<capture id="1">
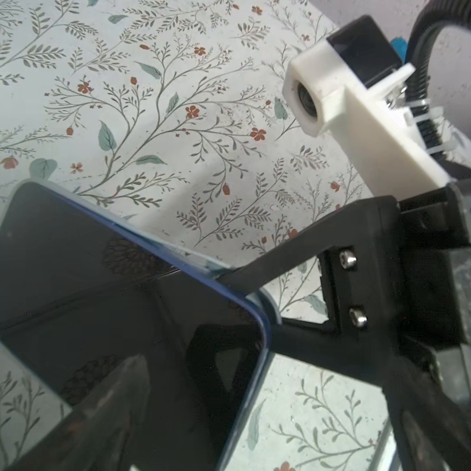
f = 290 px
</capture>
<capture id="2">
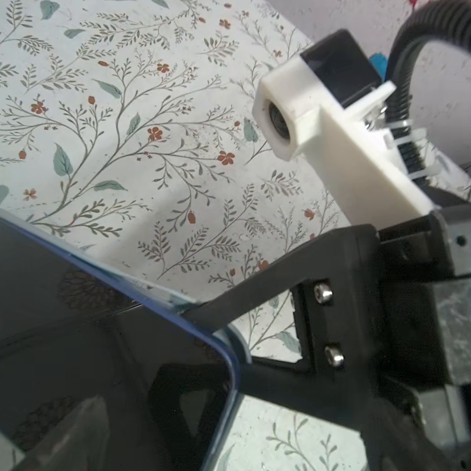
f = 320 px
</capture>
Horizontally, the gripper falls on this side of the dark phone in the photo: right
